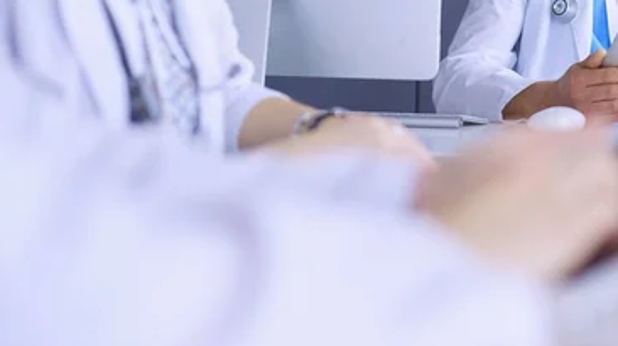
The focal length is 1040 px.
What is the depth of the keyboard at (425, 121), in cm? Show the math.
Edges: (384, 118), (487, 120)
Real size: about 16.0 cm
Size in the image = sqrt((487 - 384)^2 + (120 - 118)^2) = 103 px
Distance from the camera = focal length * real size / size in the image = 1040 * 16.0 / 103 = 161.6 cm
